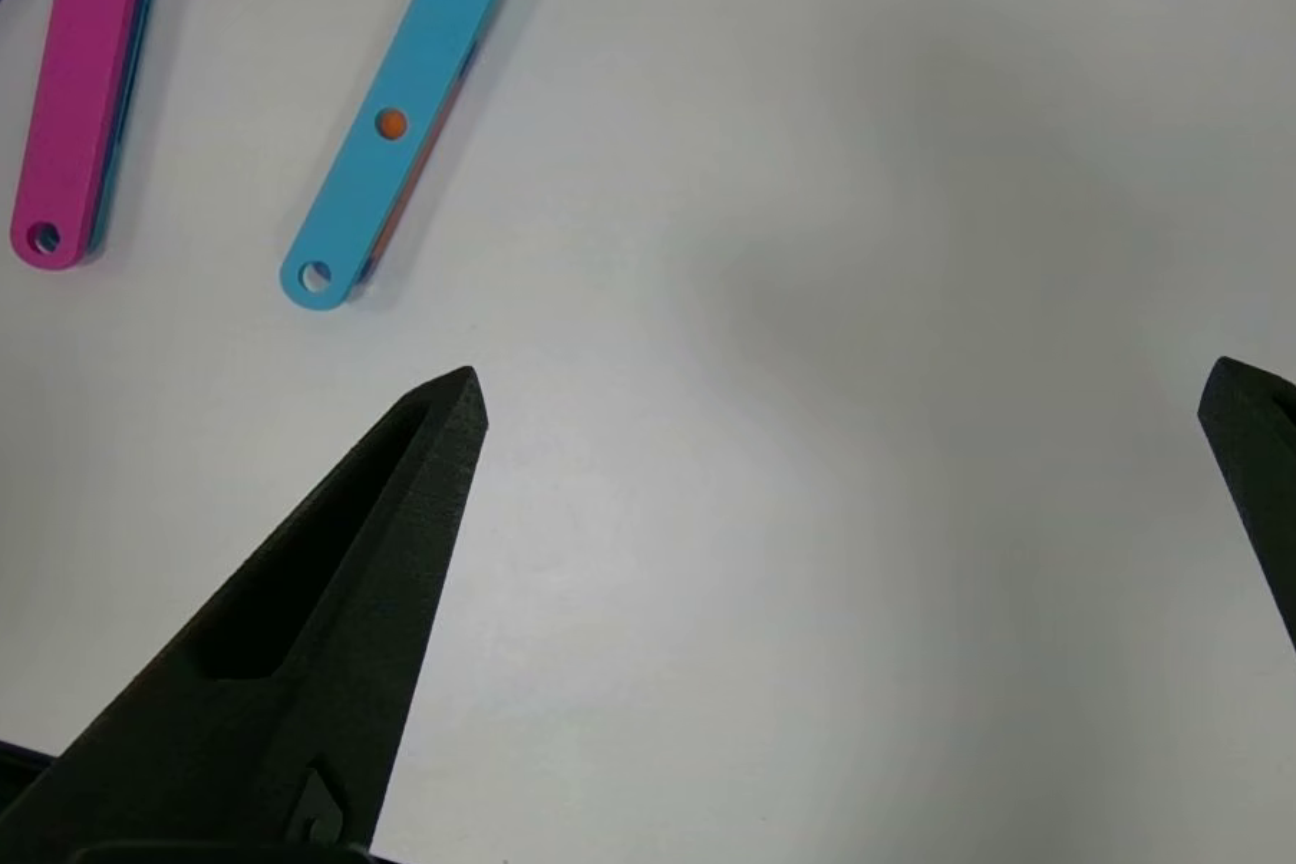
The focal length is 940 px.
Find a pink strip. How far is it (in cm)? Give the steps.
Pixel: (72, 45)
Edge pixels: (39, 76), (120, 91)
Size in pixels = √((120 − 39)² + (91 − 76)²) = 82 px
True size ≈ 2.3 cm
Distance from the camera = focal length × true size ÷ size in pixels = 940 × 2.3 ÷ 82 = 26.4 cm
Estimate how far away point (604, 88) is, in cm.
28.7
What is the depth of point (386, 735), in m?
0.094
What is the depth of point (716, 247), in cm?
29.3
